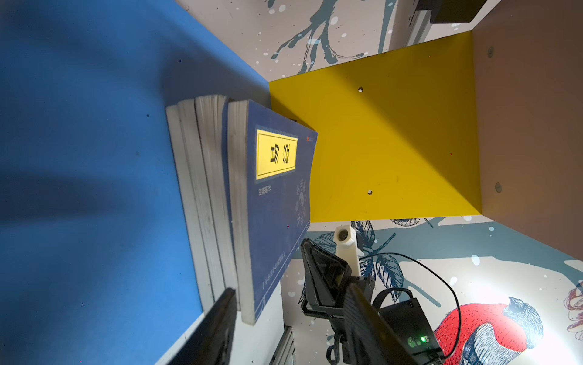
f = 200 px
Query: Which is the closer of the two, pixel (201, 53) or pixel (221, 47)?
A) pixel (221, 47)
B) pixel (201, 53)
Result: B
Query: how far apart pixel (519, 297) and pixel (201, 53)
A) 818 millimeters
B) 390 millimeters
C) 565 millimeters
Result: A
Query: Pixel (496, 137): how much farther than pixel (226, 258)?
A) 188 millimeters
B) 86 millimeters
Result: B
